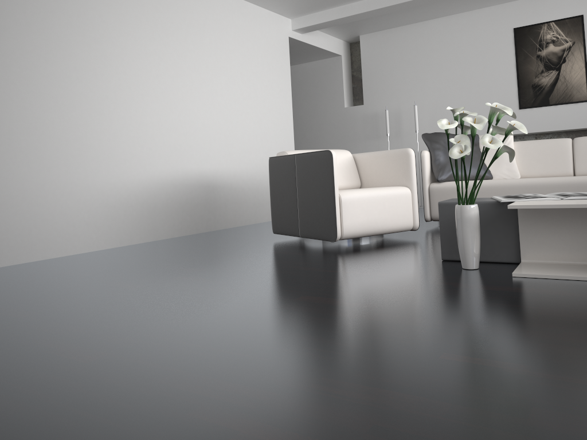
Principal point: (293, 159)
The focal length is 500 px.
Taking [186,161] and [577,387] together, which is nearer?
[577,387]

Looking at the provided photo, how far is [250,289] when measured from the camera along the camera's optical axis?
225 cm

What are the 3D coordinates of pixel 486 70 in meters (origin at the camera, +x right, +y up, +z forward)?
(2.44, 1.12, 6.37)

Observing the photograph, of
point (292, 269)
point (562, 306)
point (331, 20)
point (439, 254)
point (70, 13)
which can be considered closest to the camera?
point (562, 306)

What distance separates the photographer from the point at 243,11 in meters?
5.63

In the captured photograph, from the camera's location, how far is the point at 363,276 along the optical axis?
2404mm

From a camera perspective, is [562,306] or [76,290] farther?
[76,290]

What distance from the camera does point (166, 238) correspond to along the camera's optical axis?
4510 mm

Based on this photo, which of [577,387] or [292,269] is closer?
[577,387]

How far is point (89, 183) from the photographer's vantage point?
3907 mm

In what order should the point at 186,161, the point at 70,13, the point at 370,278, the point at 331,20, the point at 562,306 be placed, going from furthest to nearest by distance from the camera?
the point at 331,20
the point at 186,161
the point at 70,13
the point at 370,278
the point at 562,306

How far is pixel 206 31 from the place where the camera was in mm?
5108

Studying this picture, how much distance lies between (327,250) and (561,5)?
4584mm

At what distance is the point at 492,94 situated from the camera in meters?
6.33

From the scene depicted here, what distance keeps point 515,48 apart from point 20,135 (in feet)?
17.9

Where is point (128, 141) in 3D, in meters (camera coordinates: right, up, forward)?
(-1.38, 0.15, 4.24)

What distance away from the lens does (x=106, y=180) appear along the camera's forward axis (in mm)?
4033

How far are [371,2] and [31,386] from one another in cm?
535

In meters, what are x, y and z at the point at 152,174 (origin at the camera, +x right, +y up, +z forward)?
(-1.24, -0.13, 4.42)

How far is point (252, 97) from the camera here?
223 inches

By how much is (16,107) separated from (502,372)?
343 centimetres

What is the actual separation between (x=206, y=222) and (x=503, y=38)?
4.26 meters

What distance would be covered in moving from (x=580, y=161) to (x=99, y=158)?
392cm
